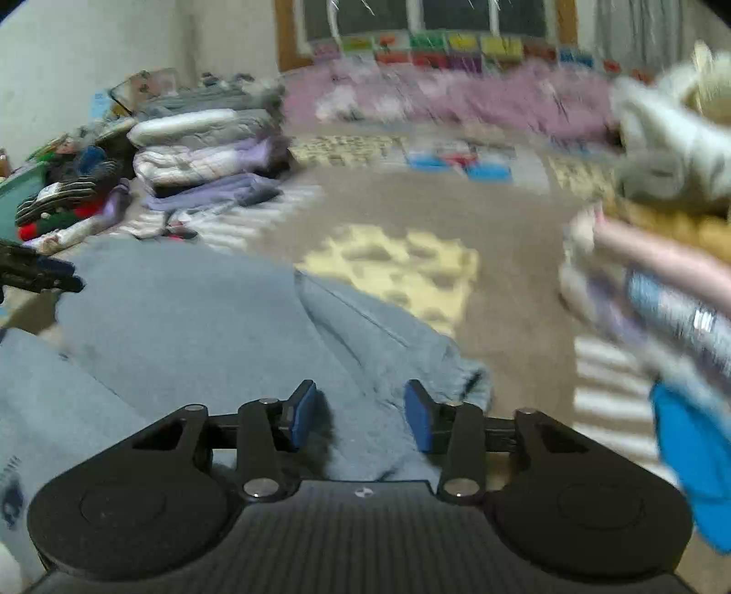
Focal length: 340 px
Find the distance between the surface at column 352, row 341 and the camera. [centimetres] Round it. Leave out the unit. 16
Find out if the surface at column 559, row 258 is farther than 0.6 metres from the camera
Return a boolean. false
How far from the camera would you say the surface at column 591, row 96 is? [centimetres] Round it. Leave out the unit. 81
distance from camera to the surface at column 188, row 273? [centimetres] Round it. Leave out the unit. 25
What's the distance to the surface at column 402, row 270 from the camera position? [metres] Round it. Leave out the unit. 0.27
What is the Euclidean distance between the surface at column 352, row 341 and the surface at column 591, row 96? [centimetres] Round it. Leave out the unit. 130
